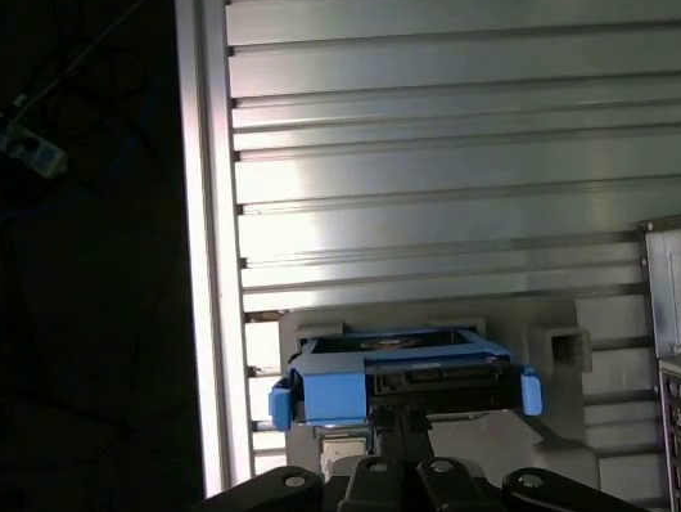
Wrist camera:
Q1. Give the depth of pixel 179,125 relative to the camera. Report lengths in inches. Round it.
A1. The camera is 47 inches from pixel 179,125.

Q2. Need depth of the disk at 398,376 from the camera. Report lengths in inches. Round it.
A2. I'd estimate 9 inches.

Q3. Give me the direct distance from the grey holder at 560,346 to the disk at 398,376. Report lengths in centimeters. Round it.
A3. Somewhere around 18 centimeters.

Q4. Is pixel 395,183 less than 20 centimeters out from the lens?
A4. no

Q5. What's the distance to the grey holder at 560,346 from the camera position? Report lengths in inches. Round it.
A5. 13 inches from the camera.

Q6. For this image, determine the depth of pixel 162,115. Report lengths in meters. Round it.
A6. Approximately 1.20 meters.

